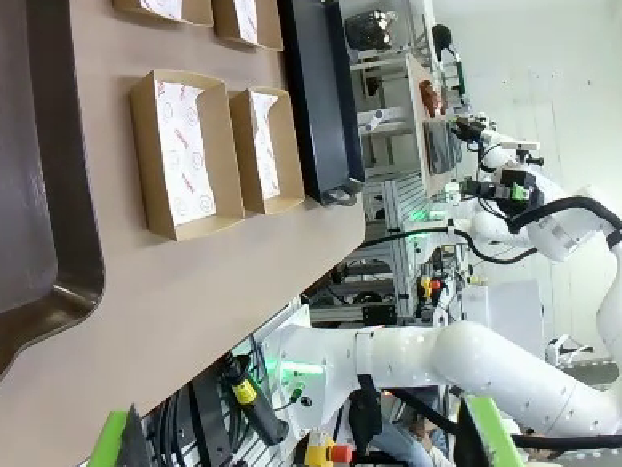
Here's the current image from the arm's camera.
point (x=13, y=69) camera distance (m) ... 0.333
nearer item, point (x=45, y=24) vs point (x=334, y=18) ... point (x=45, y=24)
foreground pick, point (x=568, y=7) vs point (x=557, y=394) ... point (x=557, y=394)
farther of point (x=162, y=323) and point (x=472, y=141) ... point (x=472, y=141)
